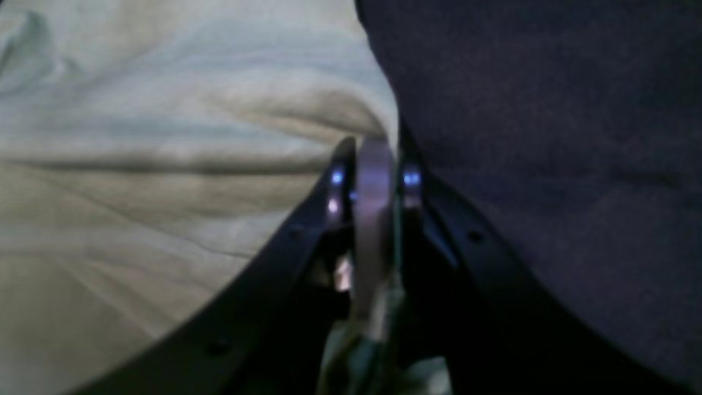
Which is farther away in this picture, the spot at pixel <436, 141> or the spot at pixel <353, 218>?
The spot at pixel <436, 141>.
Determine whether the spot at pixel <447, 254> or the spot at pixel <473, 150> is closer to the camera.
The spot at pixel <447, 254>.
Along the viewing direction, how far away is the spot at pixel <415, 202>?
~9.3 cm.
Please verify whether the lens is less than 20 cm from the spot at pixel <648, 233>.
Yes.
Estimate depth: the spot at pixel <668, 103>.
~15.4 cm.
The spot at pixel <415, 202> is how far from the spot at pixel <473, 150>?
~8.8 cm.
